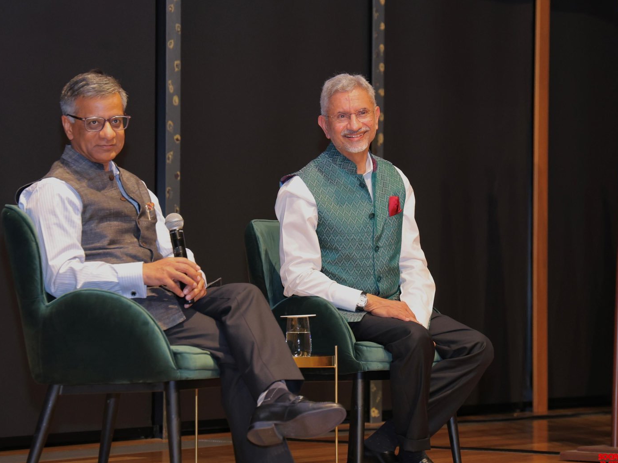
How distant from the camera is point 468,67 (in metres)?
11.8

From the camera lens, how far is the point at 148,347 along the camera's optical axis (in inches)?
200

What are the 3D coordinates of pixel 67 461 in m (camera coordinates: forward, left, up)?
(7.97, 0.91, -0.86)

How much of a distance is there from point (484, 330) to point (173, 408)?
6764 mm

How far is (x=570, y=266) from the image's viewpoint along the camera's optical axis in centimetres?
1266

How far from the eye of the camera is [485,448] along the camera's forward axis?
887 centimetres

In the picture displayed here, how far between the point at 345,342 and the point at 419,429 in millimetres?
329

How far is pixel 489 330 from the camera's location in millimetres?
11841

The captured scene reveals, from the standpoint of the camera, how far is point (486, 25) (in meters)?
12.0

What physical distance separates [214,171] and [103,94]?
4.11m

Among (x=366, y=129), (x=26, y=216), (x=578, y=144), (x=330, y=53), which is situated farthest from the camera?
(x=578, y=144)

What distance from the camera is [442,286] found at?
1142 centimetres

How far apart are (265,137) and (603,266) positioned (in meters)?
3.49

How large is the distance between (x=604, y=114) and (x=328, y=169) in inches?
256

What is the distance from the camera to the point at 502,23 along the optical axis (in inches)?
476

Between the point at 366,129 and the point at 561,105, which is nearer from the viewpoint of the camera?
the point at 366,129

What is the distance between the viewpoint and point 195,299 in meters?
5.54

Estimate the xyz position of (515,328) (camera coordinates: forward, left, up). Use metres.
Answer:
(12.12, -1.18, -0.55)

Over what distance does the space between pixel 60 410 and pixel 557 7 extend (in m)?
5.01

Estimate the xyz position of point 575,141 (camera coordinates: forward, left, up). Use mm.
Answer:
(12725, -1592, 539)

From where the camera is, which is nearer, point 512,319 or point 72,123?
point 72,123

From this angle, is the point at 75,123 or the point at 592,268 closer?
the point at 75,123

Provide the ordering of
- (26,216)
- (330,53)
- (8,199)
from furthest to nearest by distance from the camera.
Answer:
(330,53), (8,199), (26,216)
